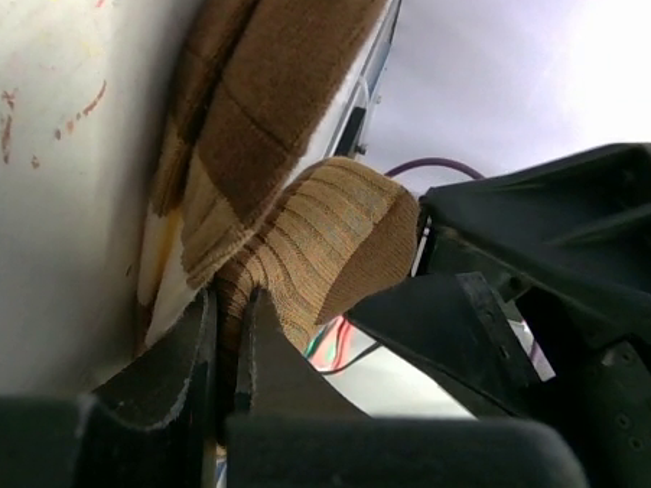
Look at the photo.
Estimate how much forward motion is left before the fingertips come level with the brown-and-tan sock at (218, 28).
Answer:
About 1.0 centimeters along the axis.
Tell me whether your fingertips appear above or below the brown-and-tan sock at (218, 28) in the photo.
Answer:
The fingertips appear below the brown-and-tan sock at (218, 28) in the photo.
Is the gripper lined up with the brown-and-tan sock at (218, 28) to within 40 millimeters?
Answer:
Nope.
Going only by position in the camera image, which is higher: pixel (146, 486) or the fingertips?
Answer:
In the camera image, the fingertips appear higher than pixel (146, 486).
